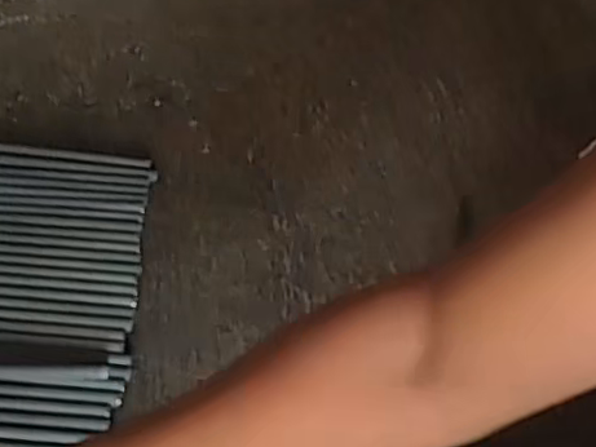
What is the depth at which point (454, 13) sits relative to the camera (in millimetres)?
1021

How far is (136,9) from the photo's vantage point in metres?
0.996

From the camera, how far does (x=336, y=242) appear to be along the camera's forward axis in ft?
2.498

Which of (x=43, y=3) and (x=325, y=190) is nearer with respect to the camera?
(x=325, y=190)

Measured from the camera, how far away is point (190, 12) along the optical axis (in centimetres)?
100.1

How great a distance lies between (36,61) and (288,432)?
70.0 centimetres

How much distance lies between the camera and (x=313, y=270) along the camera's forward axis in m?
0.740

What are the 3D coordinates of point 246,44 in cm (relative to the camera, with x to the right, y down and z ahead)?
(-6.5, -22.5, 96.0)

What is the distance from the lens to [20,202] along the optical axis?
76.5 cm

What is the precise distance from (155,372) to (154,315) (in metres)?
0.055

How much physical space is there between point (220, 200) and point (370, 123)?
7.96 inches

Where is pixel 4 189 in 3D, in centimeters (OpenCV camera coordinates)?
(-29.8, -3.5, 77.3)

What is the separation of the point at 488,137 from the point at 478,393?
1.834ft

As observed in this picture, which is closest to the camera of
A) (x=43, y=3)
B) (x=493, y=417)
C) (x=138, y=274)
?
(x=493, y=417)

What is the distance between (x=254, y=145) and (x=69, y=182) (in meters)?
0.200

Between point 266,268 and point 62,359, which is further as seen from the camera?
point 266,268

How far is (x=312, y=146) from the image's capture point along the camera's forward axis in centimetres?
84.7

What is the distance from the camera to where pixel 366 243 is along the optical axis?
76.3cm

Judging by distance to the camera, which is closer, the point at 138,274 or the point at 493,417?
the point at 493,417

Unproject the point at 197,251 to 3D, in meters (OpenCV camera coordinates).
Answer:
(-0.098, 0.027, 0.747)

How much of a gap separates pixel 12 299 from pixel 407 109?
47.5 cm

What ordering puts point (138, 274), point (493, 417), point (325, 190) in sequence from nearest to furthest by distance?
point (493, 417), point (138, 274), point (325, 190)

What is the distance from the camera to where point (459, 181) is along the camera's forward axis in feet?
2.717
